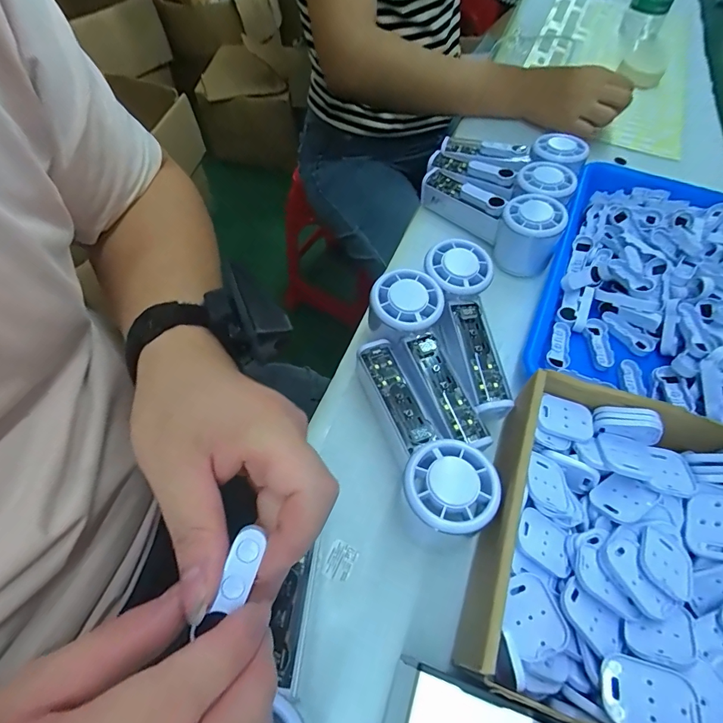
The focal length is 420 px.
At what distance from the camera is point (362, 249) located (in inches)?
30.03

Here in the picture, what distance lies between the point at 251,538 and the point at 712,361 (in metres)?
0.369

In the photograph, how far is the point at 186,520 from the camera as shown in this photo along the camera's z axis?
0.177 meters

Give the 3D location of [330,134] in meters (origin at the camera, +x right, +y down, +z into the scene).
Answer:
(-0.059, -0.431, 0.791)

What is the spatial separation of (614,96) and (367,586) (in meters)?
0.594

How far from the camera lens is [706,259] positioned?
38.3 centimetres

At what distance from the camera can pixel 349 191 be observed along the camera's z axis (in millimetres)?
805

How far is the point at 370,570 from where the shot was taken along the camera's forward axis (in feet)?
0.904

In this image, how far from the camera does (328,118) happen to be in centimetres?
76.1

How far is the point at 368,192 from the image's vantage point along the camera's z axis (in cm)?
80.9

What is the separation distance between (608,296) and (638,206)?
13.1 cm

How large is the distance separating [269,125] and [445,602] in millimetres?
1749

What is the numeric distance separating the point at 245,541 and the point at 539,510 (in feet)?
0.584

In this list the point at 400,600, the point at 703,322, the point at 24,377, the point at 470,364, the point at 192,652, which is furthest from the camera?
the point at 703,322

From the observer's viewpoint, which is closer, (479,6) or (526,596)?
(526,596)

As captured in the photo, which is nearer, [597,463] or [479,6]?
[597,463]

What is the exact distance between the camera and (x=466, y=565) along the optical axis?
0.272 metres

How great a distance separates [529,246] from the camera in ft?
1.277

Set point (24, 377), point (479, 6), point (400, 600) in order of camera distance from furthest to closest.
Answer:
point (479, 6) > point (400, 600) > point (24, 377)

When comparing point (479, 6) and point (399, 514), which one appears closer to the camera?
point (399, 514)

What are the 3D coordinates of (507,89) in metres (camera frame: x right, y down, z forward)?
(0.197, -0.368, 0.562)

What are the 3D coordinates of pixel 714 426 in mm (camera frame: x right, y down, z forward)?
(230, 42, 271)

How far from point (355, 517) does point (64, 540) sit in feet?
0.560
